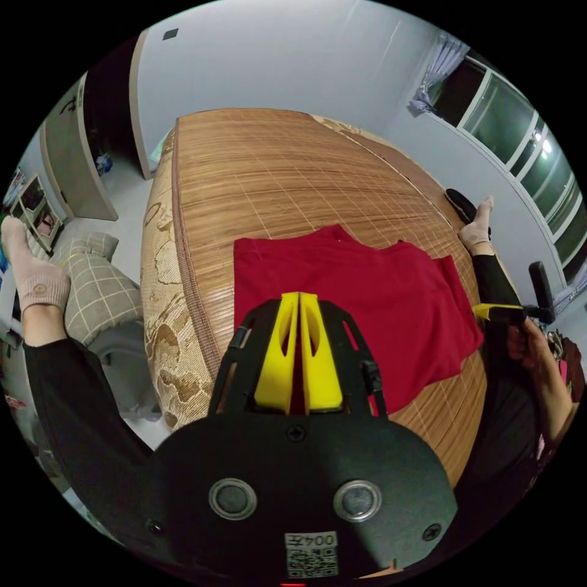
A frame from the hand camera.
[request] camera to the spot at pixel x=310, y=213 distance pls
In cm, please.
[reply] Approx. 37.6 centimeters.
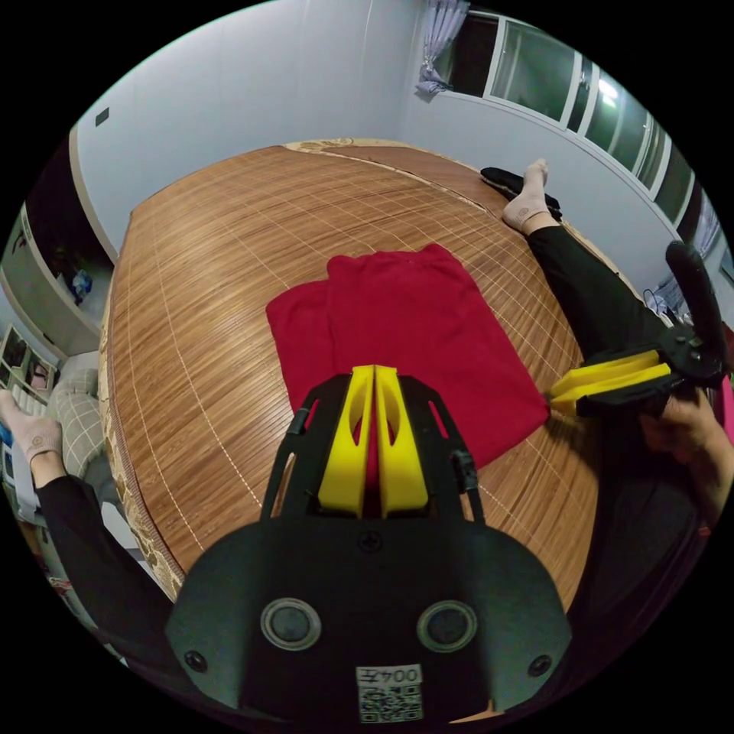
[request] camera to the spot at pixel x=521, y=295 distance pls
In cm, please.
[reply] Approx. 40.4 centimeters.
